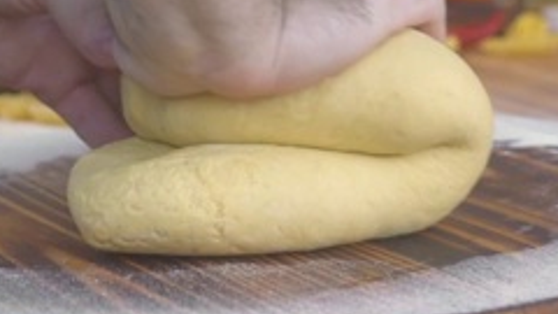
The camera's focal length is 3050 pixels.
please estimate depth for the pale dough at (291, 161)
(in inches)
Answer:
Somewhere near 49.5 in.
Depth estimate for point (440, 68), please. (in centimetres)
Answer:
Depth: 127.3 cm.
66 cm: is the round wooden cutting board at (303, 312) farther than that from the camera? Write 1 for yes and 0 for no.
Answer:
1
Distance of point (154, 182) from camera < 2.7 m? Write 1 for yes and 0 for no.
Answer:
1
